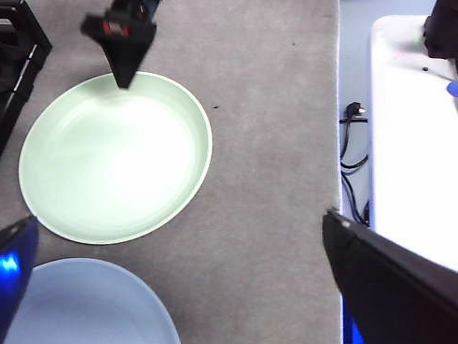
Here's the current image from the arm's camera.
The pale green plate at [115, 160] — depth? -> 45.1 cm
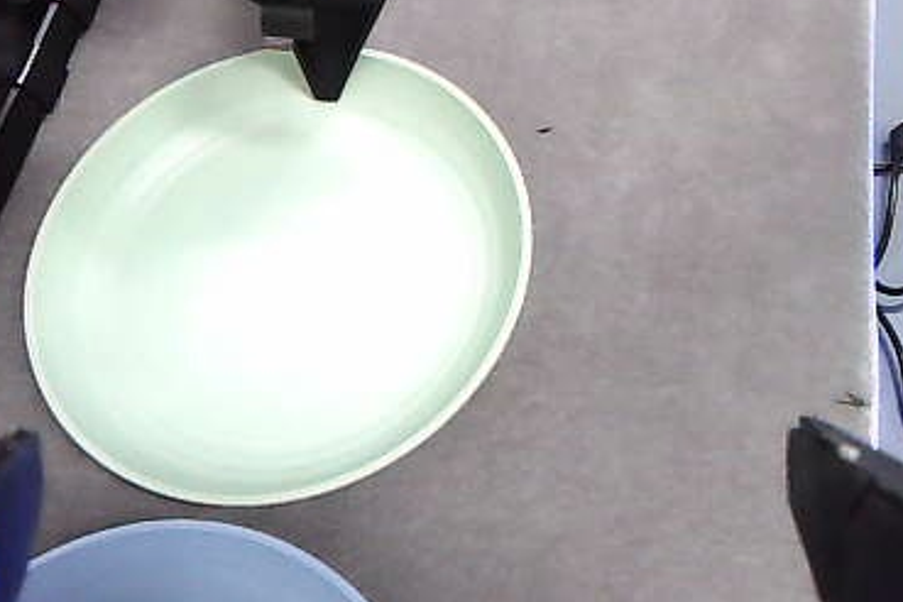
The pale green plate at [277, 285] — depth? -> 44.7 cm
